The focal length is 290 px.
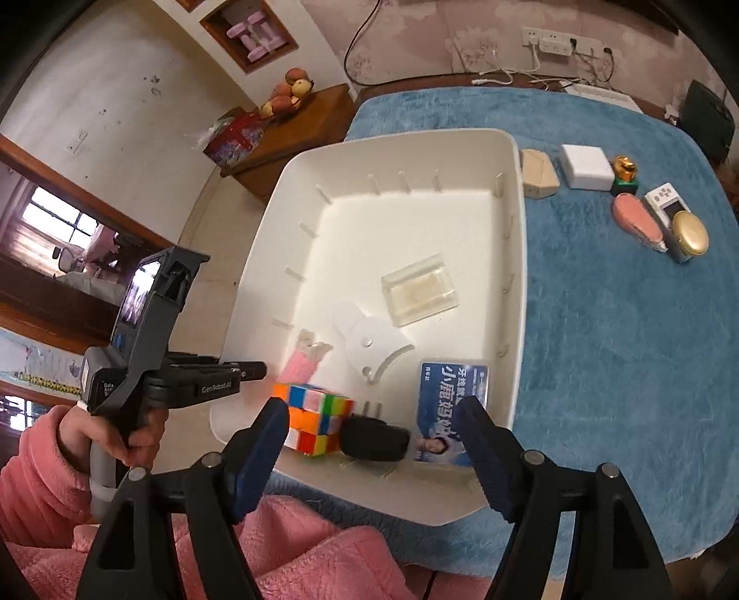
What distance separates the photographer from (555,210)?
0.807 feet

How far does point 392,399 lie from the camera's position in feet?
0.862

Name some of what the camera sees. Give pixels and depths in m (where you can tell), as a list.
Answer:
- gold oval case (688, 233)
- beige block (538, 173): 0.241 m
- black charger (374, 438): 0.231 m
- white box (587, 166): 0.214 m
- blue-labelled box (450, 406)
- white handheld console (665, 203)

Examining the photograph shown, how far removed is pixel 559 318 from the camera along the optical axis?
223 millimetres

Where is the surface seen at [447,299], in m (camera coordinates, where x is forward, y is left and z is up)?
(0.265, -0.070, 0.026)

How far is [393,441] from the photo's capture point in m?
0.225

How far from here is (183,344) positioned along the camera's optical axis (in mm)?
1515

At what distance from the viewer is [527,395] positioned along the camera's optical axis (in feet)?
0.715

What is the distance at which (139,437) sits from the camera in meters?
0.119

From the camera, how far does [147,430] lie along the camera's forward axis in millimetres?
125

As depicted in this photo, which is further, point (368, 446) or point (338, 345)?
point (338, 345)

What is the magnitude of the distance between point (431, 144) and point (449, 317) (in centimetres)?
17.2

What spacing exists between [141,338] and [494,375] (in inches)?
9.84

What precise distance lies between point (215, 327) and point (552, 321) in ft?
5.286

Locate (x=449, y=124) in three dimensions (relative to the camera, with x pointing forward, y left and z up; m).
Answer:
(0.326, -0.109, 0.291)

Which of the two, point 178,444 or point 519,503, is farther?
point 178,444

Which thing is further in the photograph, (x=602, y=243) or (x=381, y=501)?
(x=602, y=243)
